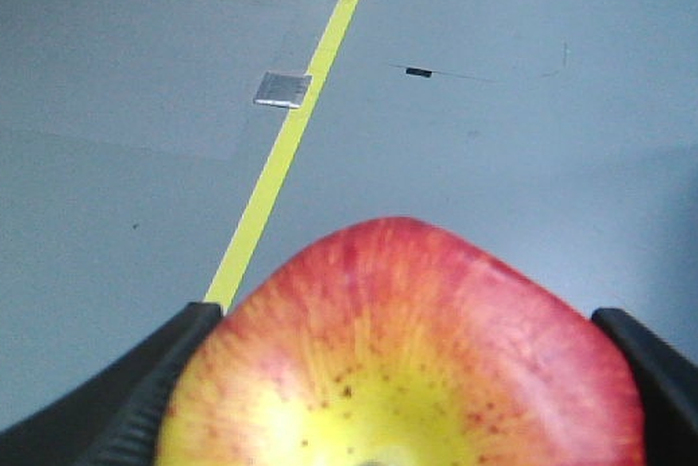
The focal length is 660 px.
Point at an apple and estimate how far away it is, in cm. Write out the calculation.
Location: (400, 384)
Endpoints: (182, 375), (630, 375)
Size in pixels = 630 − 182 = 448 px
Physical size ≈ 6.6 cm
Depth = focal length × physical size / size in pixels = 660 × 6.6 / 448 = 9.7 cm
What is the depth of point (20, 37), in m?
1.82
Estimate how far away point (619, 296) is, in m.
1.27
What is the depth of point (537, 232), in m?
1.37
